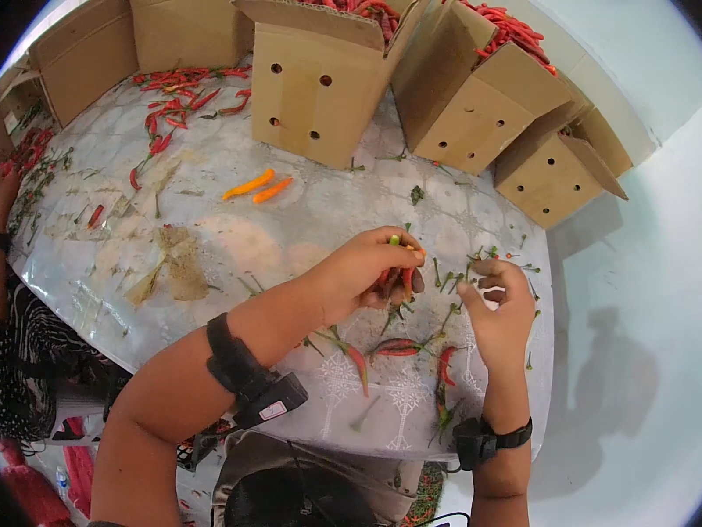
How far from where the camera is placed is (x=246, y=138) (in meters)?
0.349

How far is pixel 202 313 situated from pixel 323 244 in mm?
156

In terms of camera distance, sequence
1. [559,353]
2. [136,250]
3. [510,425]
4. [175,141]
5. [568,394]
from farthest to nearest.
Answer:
[559,353] → [568,394] → [175,141] → [136,250] → [510,425]

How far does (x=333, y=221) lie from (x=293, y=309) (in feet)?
0.506

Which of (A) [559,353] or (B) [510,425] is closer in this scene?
(B) [510,425]

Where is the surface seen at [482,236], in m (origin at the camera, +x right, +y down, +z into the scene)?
(0.211, -0.045, 0.397)

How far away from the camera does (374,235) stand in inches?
10.08

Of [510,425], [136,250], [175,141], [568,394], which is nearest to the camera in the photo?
[510,425]

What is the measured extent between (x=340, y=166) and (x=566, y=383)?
0.831 metres

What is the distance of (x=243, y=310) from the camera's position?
7.86 inches

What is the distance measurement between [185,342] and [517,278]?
12.44 inches

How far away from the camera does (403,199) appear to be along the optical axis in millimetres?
380

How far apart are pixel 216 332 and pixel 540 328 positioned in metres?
0.466

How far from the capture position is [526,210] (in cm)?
46.4

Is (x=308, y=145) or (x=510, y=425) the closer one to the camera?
(x=510, y=425)

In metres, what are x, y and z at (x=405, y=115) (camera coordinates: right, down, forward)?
(0.098, -0.277, 0.441)

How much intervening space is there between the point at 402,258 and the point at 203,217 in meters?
0.236

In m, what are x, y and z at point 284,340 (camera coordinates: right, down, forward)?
(-0.054, 0.062, 0.207)

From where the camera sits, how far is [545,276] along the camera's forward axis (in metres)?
0.411

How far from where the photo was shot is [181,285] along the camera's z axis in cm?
23.3

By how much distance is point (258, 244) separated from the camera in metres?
0.293

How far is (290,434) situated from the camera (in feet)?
0.752

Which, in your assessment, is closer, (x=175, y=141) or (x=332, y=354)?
(x=332, y=354)
